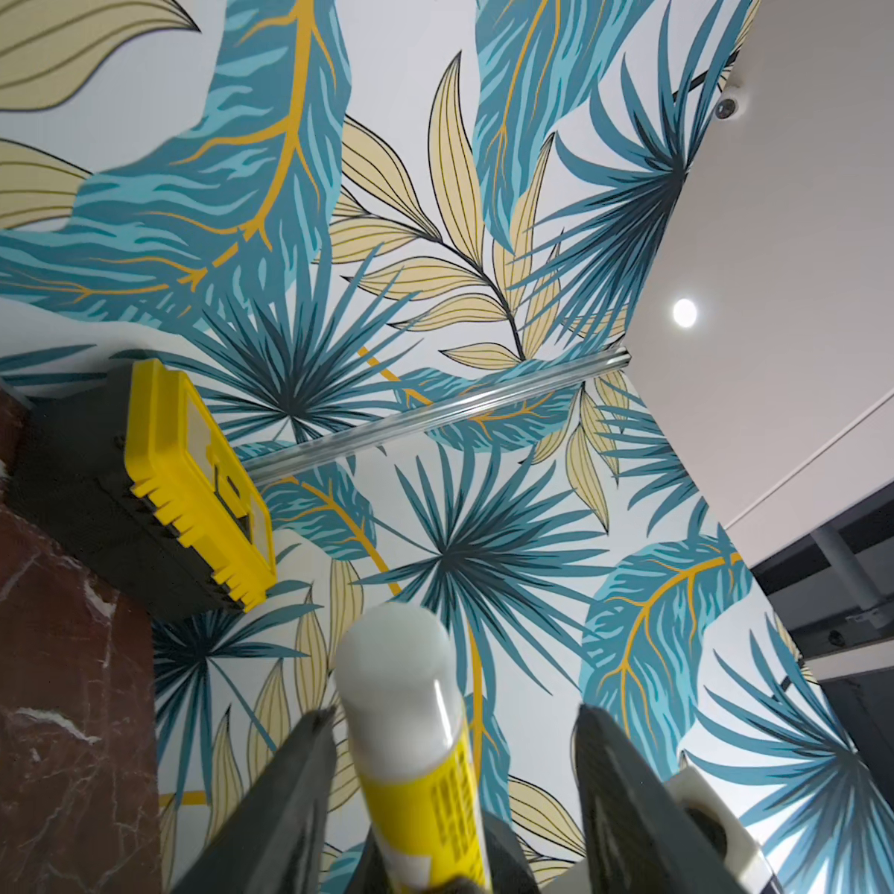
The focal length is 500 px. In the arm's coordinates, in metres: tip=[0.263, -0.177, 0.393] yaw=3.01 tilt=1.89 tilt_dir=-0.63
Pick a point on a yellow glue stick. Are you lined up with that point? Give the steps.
Yellow glue stick: at (398, 690)
Spot straight below the gripper: (438, 735)
Gap right in the picture ~ -0.007 m
Gap up in the picture ~ -0.013 m (measured parallel to the ground, though from here the point appears above the landing spot)
Picture right, in the arm's axes = (cos(yaw), sin(yaw)) = (cos(3.01), sin(3.01)) = (-0.991, 0.131)
Picture up, in the arm's axes = (-sin(yaw), cos(yaw)) = (-0.131, -0.991)
Move = gap right * picture right + gap up * picture up = -0.007 * (-0.991, 0.131) + (-0.013) * (-0.131, -0.991) = (0.009, 0.012) m
Goal = tip + move = (0.263, -0.177) + (0.009, 0.012) = (0.272, -0.165) m
Length of the move = sqrt(0.009**2 + 0.012**2) = 0.015 m
Lined up (within 0.02 m)? 0.015 < 0.02, so yes
